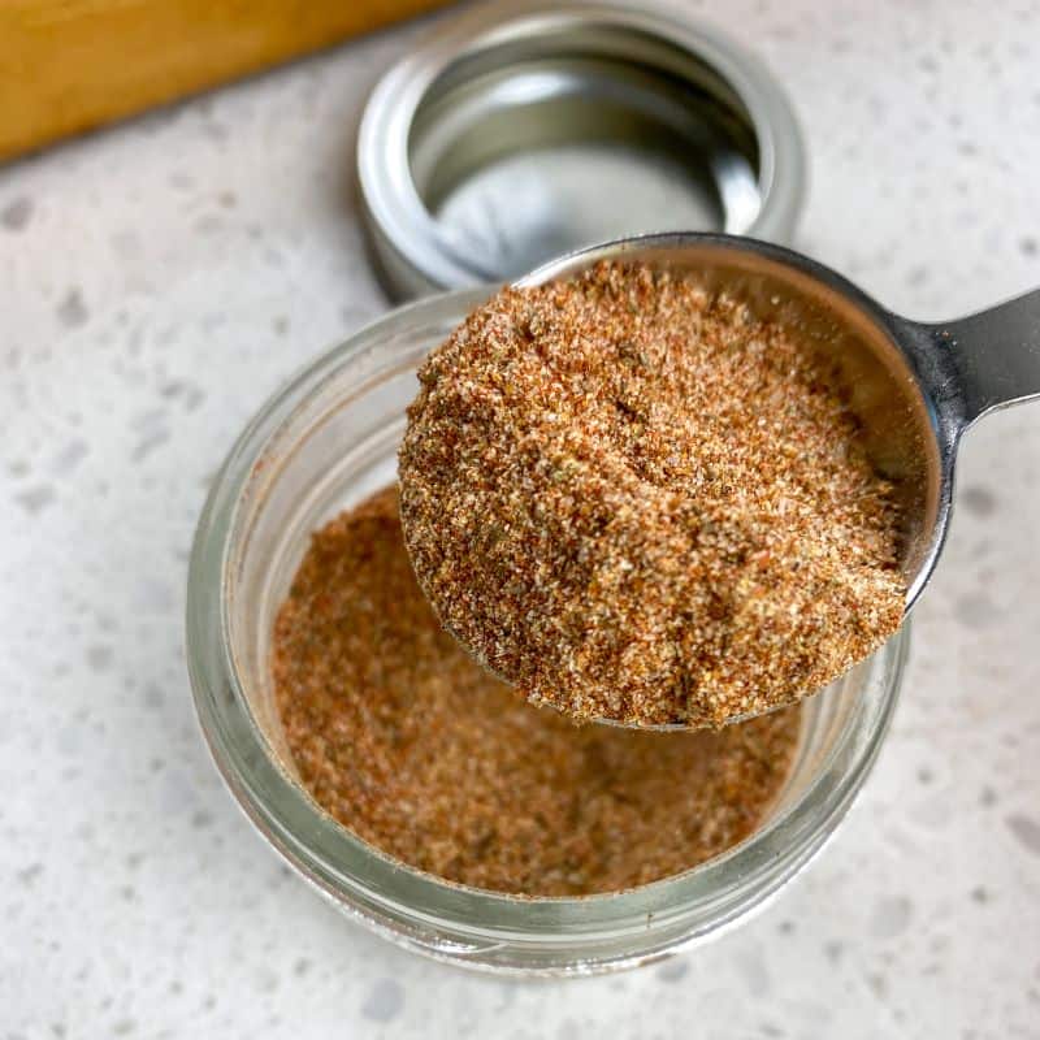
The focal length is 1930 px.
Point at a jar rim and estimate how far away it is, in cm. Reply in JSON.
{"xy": [399, 880], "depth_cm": 17.9}
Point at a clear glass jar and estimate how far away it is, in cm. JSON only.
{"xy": [255, 758], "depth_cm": 18.5}
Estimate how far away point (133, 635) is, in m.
0.224
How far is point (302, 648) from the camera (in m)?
0.206
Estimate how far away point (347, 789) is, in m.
0.200
